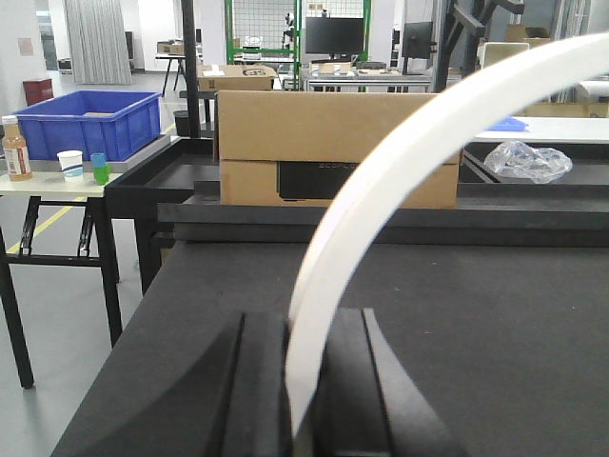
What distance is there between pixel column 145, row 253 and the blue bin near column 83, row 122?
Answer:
0.447 meters
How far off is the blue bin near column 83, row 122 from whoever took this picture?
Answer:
1.457 meters
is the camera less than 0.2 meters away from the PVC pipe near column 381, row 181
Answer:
yes
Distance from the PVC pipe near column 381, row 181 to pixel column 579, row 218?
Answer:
0.991 meters
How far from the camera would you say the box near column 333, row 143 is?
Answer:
0.901 meters
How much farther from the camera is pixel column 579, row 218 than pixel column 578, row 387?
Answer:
0.341 meters
